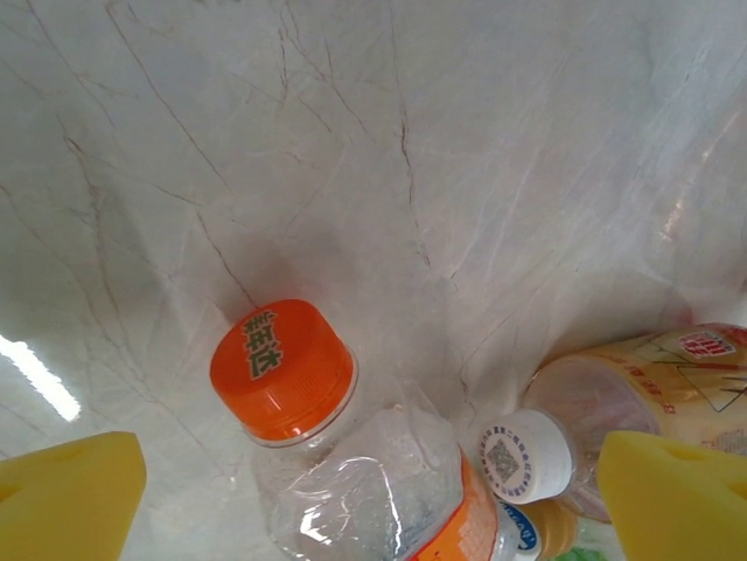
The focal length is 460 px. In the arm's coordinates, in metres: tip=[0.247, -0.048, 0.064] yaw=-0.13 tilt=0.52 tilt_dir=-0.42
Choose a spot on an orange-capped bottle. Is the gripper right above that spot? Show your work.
Orange-capped bottle: pixel (350, 479)
Going straight down, the gripper lands at: (339, 407)
Offset right in the image ≈ 0.000 m
Offset up in the image ≈ -0.023 m
Image right, in the arm's axes = (cos(yaw), sin(yaw)) = (cos(-0.13), sin(-0.13)) = (0.992, -0.130)
Image up, in the arm's axes = (-sin(yaw), cos(yaw)) = (0.130, 0.992)
Move = offset right × image right + offset up × image up = 0.000 × (0.992, -0.130) + (-0.023) × (0.130, 0.992) = (-0.003, -0.023) m
Target = tip + move = (0.247, -0.048) + (-0.003, -0.023) = (0.244, -0.071) m
Length of the move = √((-0.003)² + (-0.023)²) = 0.023 m
Lined up (within 0.02 m)? 0.023 ≥ 0.02, so no
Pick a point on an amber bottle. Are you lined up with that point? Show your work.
Amber bottle: pixel (654, 387)
Going straight down, the gripper lands at: (339, 407)
Offset right in the image ≈ 0.123 m
Offset up in the image ≈ -0.047 m, after correcting for the viewing angle (in raw pixels, the point is above the landing spot)
Image right, in the arm's axes = (cos(yaw), sin(yaw)) = (cos(-0.13), sin(-0.13)) = (0.992, -0.130)
Image up, in the arm's axes = (-sin(yaw), cos(yaw)) = (0.130, 0.992)
Move = offset right × image right + offset up × image up = 0.123 × (0.992, -0.130) + (-0.047) × (0.130, 0.992) = (0.116, -0.063) m
Target = tip + move = (0.247, -0.048) + (0.116, -0.063) = (0.363, -0.111) m
Length of the move = √(0.116² + (-0.063)²) = 0.132 m
Lined up (within 0.02 m)? 0.132 ≥ 0.02, so no
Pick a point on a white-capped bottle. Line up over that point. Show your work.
White-capped bottle: pixel (524, 455)
Going straight down, the gripper lands at: (339, 407)
Offset right in the image ≈ 0.064 m
Offset up in the image ≈ -0.054 m
Image right, in the arm's axes = (cos(yaw), sin(yaw)) = (cos(-0.13), sin(-0.13)) = (0.992, -0.130)
Image up, in the arm's axes = (-sin(yaw), cos(yaw)) = (0.130, 0.992)
Move = offset right × image right + offset up × image up = 0.064 × (0.992, -0.130) + (-0.054) × (0.130, 0.992) = (0.056, -0.062) m
Target = tip + move = (0.247, -0.048) + (0.056, -0.062) = (0.303, -0.110) m
Length of the move = √(0.056² + (-0.062)²) = 0.084 m
Lined up to begin with (within 0.02 m)? 0.084 ≥ 0.02, so no
